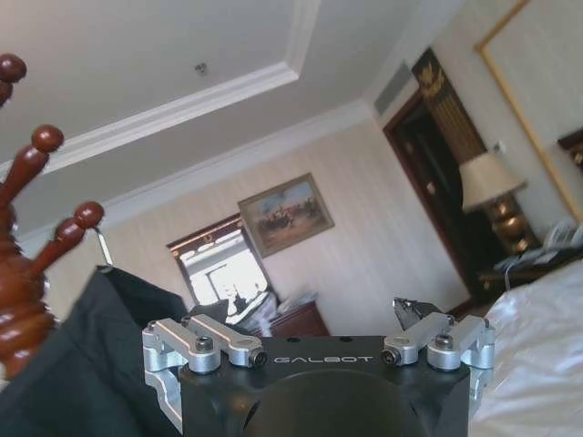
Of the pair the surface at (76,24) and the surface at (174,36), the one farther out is the surface at (174,36).
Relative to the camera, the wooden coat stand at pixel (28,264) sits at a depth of 0.43 m.
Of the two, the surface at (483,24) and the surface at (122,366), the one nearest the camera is the surface at (122,366).
